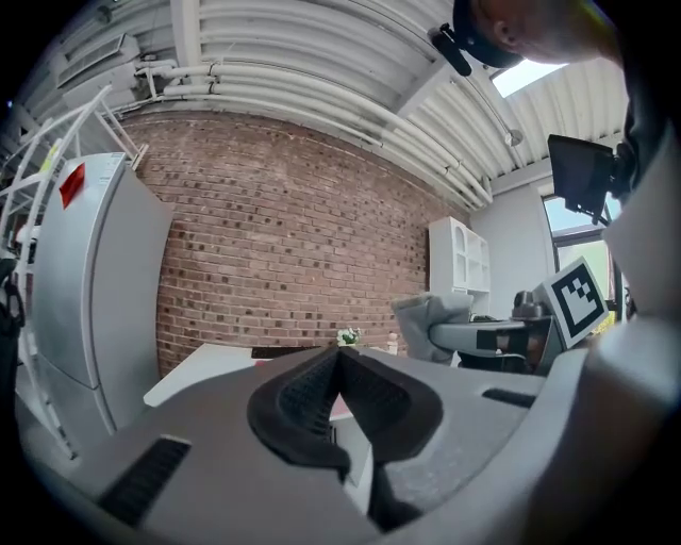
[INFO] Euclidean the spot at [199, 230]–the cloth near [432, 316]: 1202 mm
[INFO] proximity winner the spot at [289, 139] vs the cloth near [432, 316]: the cloth near [432, 316]
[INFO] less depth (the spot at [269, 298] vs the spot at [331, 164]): the spot at [269, 298]
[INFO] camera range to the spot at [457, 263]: 1280 mm
